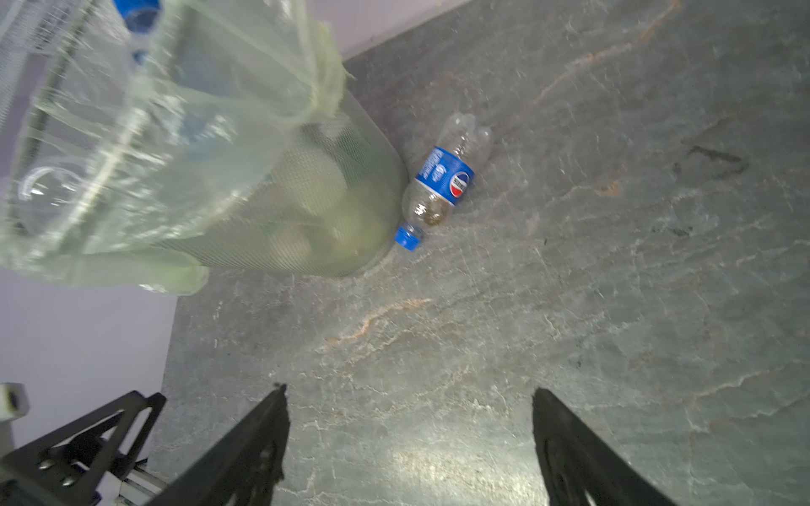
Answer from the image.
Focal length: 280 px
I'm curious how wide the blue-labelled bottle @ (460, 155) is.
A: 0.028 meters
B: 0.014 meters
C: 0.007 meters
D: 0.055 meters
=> D
